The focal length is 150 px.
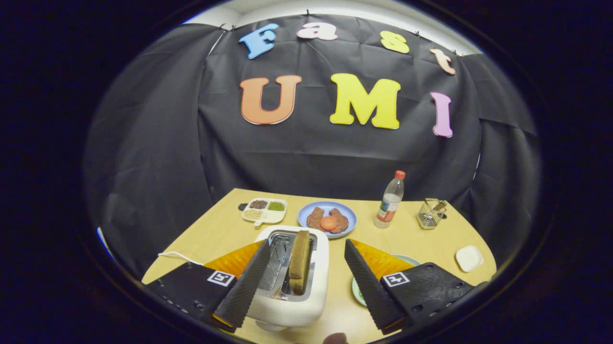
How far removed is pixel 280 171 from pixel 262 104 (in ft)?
1.332

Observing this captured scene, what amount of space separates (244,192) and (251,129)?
367 mm

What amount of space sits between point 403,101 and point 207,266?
94.1 cm

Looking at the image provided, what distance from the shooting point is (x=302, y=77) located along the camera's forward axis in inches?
24.71

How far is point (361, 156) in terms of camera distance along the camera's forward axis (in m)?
0.740

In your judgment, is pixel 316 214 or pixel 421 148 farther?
pixel 421 148

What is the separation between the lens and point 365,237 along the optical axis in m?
0.452

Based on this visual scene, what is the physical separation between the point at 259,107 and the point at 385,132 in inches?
25.79

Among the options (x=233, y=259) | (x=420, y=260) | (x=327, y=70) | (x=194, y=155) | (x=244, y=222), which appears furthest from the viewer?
(x=194, y=155)

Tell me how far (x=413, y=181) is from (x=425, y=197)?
19.7cm

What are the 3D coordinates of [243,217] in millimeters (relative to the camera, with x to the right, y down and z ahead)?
(-242, 174, 493)

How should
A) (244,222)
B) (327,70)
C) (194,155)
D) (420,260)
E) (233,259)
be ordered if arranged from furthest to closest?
1. (194,155)
2. (327,70)
3. (244,222)
4. (420,260)
5. (233,259)

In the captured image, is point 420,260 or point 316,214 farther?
point 316,214

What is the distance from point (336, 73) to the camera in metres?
0.605

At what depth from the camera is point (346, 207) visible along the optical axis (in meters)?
0.579

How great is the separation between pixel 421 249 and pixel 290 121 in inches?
32.46

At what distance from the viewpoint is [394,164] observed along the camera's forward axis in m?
0.736

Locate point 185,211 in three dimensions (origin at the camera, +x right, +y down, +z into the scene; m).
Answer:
(-0.695, 0.237, 0.612)

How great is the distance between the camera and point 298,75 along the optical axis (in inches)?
24.61

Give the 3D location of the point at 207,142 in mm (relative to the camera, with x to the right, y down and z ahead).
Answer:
(-583, -209, 712)

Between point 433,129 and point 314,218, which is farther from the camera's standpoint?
point 433,129

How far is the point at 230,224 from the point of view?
471mm

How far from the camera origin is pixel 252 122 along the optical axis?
0.706 meters
